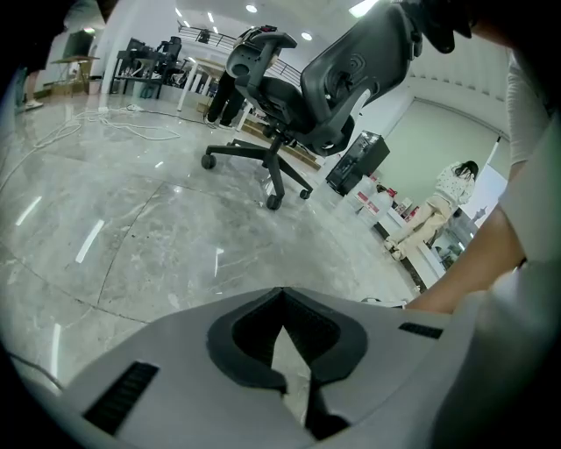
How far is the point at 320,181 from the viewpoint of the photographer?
1927 millimetres

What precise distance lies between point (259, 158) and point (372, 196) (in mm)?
1619

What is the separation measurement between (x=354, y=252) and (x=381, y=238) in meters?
1.27

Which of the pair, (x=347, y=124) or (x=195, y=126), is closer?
(x=347, y=124)

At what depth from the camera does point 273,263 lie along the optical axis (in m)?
0.38

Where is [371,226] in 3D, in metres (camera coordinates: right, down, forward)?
(1.255, 0.045, 1.644)

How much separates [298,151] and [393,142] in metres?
1.96

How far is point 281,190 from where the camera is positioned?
1.860 feet

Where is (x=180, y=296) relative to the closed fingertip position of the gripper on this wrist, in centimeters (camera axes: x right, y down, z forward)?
(-19.7, 8.4, 8.4)

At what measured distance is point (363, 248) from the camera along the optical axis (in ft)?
2.98

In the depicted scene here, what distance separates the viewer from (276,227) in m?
0.52

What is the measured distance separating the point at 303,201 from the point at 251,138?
1.46 metres

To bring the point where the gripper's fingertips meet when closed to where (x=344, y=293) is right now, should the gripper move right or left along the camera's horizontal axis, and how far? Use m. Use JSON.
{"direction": "right", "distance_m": 0.230}

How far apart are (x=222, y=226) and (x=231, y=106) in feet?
5.64

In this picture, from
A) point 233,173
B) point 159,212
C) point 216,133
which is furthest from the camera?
point 216,133

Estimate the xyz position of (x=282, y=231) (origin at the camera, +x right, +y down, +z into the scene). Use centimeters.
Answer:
(0.6, 3.0, 52.5)

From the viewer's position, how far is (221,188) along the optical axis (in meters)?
0.51

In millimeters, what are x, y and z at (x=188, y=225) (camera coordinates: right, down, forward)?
(-248, 6, 311)

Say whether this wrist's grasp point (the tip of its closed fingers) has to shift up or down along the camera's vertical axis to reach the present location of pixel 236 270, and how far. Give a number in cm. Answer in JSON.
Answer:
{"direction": "down", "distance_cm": 6.1}

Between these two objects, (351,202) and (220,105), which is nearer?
(220,105)

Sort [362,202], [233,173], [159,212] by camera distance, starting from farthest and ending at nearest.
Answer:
[362,202]
[233,173]
[159,212]

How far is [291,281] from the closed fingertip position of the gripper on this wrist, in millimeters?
282

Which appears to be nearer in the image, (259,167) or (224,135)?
(259,167)

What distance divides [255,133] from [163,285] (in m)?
2.58

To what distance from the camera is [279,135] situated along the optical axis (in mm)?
636

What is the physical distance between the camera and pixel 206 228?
1.115 feet

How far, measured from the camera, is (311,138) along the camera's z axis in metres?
0.46
